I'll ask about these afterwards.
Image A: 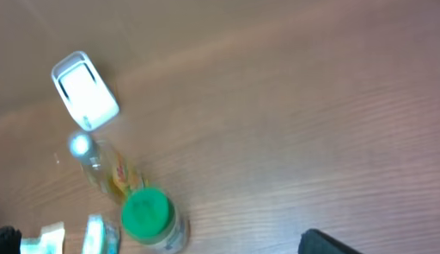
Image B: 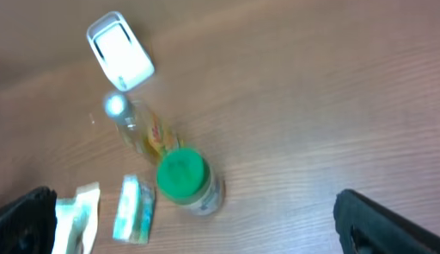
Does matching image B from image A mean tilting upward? no
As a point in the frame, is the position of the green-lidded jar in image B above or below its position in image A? above
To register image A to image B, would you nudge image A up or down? up
